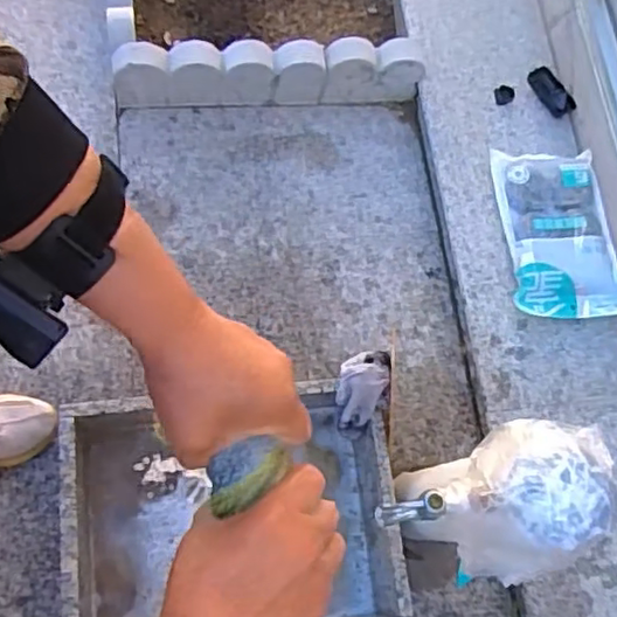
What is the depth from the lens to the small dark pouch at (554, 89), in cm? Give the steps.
Opposite edges: (533, 69), (568, 113)
True size across the line of sight ≈ 11.2 cm
Size in pixels = √((568 - 533)² + (113 - 69)²) = 56 px
Focal length ≈ 720 px
Distance = focal length × true size / size in pixels = 720 × 11.2 / 56 = 144.0 cm
